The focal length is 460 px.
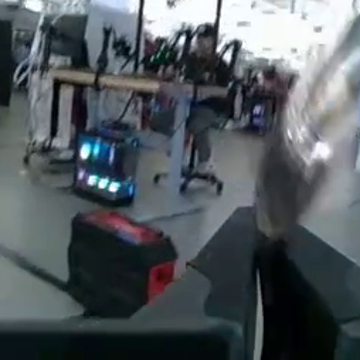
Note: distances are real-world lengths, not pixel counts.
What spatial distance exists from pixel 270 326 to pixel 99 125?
12.070 feet

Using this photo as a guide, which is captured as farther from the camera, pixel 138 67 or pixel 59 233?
pixel 138 67

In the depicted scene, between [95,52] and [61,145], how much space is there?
96.1 centimetres

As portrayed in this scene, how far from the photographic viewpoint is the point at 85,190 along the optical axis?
140.27 inches

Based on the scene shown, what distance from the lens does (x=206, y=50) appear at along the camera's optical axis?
3.23 metres

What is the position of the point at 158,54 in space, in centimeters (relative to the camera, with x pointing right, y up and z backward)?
(-16.0, 94.8, -344.1)

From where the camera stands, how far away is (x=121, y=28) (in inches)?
147.03

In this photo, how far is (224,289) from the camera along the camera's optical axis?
6.7 centimetres

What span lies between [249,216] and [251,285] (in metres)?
0.03

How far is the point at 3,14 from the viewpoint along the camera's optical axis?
16.426 feet

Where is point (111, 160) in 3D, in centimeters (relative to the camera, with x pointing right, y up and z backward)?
(-49.7, 14.7, -344.8)

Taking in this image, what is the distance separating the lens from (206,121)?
3.34 meters

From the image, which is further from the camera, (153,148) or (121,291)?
(153,148)

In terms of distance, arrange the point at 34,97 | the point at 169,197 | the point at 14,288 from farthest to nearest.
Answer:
the point at 34,97 → the point at 169,197 → the point at 14,288

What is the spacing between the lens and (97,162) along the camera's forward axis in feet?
11.50

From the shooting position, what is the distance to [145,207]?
3.39 metres

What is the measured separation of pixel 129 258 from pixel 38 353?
1.74 meters
